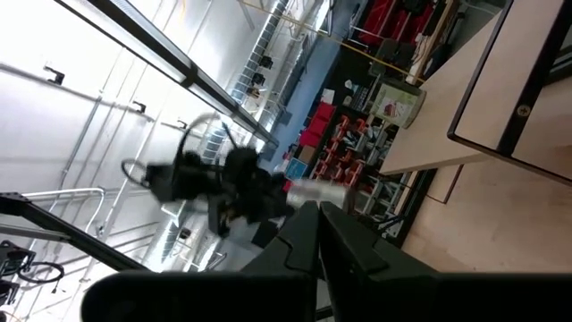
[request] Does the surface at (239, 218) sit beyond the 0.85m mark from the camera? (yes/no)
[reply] No.
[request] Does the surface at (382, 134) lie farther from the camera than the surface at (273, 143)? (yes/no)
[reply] No.
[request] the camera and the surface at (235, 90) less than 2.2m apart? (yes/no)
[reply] No.
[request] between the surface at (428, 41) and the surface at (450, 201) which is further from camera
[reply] The surface at (428, 41).
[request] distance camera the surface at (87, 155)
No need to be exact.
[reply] Approx. 2.6m.
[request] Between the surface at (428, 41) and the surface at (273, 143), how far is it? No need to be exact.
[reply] Approx. 2.3m.
